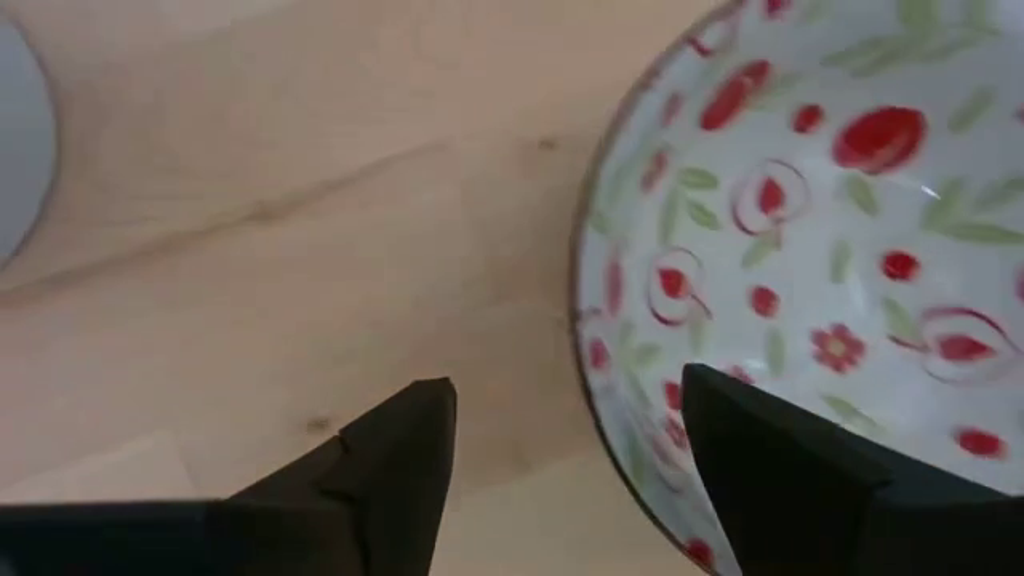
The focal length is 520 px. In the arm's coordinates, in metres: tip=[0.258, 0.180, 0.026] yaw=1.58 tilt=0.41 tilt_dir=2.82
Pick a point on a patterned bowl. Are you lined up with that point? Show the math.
Patterned bowl: pixel (802, 229)
Spot straight below the gripper: (563, 383)
Offset right in the picture: about 0.067 m
Offset up in the picture: about 0.035 m
Picture right, in the arm's axes = (cos(yaw), sin(yaw)) = (cos(1.58), sin(1.58)) = (-0.009, 1.000)
Picture up, in the arm's axes = (-sin(yaw), cos(yaw)) = (-1.000, -0.009)
Move = offset right * picture right + offset up * picture up = 0.067 * (-0.009, 1.000) + 0.035 * (-1.000, -0.009) = (-0.036, 0.067) m
Goal = tip + move = (0.258, 0.180) + (-0.036, 0.067) = (0.222, 0.247) m
Length of the move = sqrt((-0.036)^2 + 0.067^2) = 0.076 m
Lined up (within 0.02 m)? 0.076 >= 0.02, so no
